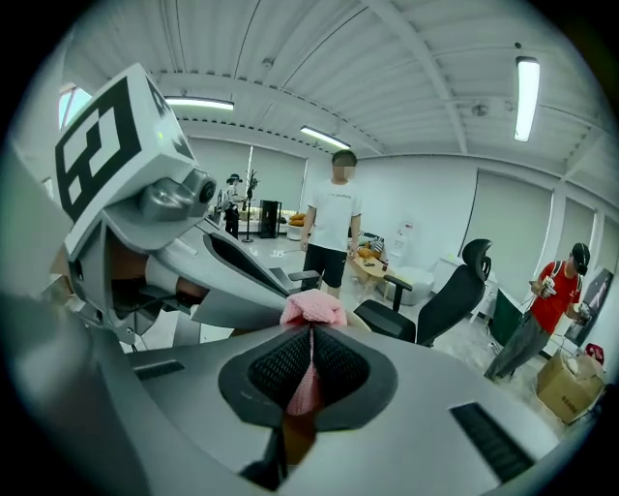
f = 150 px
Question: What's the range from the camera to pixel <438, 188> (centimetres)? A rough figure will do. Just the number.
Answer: 224

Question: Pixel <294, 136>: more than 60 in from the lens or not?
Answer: yes

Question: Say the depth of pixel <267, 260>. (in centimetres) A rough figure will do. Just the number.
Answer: 279

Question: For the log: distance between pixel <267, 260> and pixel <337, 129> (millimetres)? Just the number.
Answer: 2909

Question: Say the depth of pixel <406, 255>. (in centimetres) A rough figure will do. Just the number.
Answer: 287

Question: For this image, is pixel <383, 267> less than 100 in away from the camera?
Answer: yes

